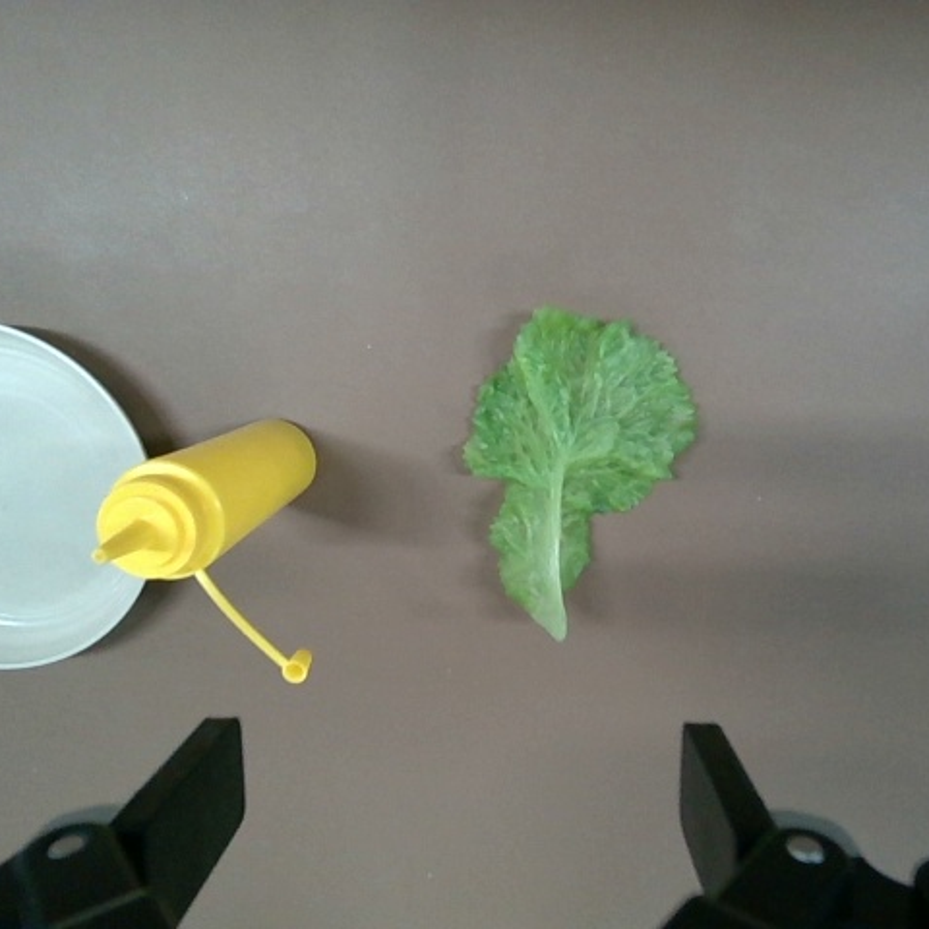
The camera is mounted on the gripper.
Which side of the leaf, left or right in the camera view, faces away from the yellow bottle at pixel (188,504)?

right

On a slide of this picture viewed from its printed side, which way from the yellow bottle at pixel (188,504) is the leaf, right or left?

right

